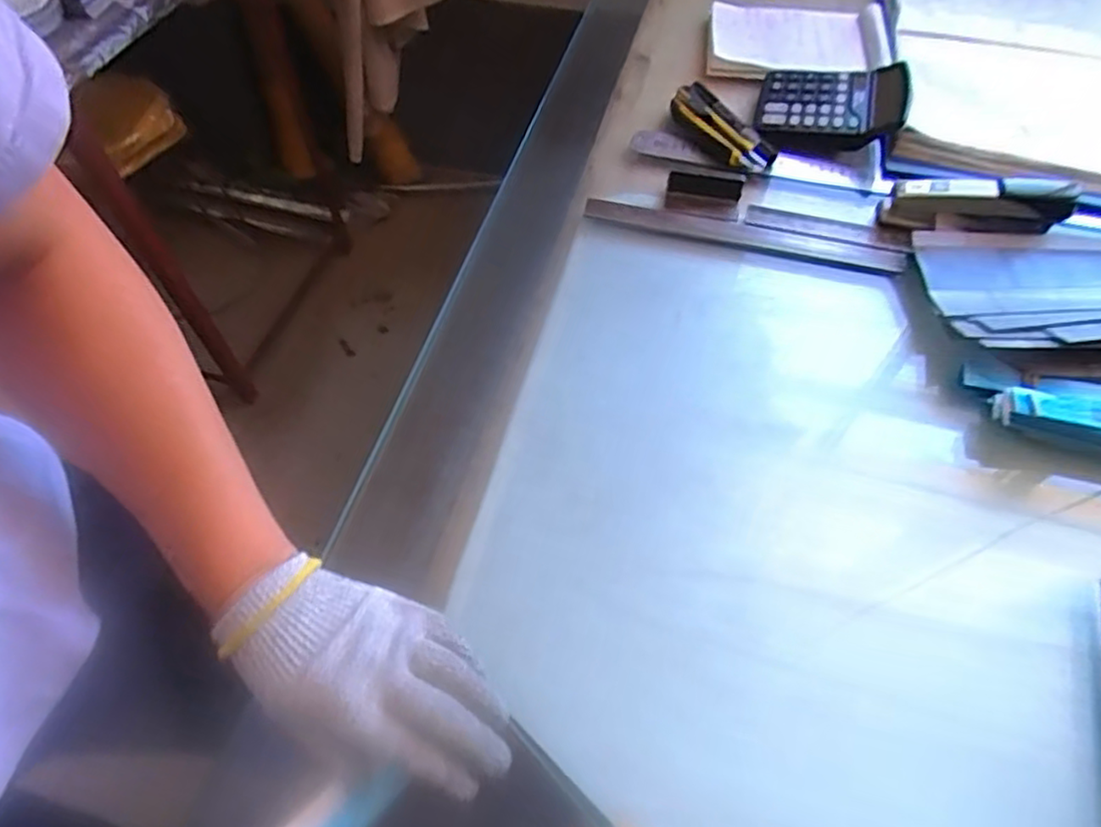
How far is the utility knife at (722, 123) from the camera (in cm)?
69.2
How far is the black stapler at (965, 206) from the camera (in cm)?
61.7
